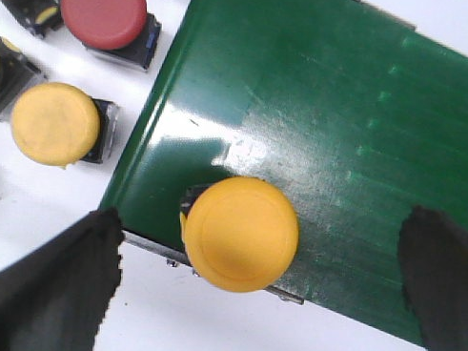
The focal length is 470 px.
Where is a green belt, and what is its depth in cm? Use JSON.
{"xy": [357, 165], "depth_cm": 23.9}
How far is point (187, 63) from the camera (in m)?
0.228
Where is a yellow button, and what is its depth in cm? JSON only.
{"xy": [239, 233], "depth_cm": 17.2}
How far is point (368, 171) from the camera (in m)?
0.239
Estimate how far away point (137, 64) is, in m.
0.266
